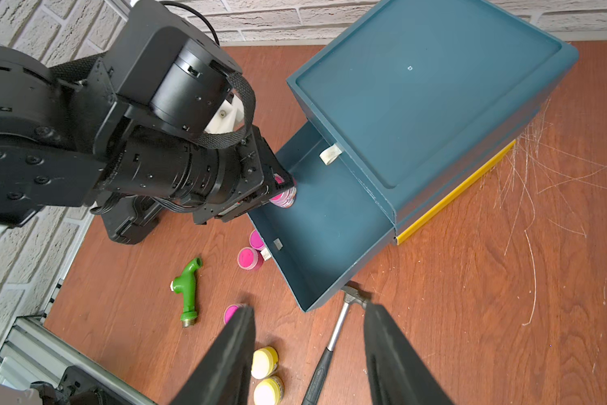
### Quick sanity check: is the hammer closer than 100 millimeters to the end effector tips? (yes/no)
No

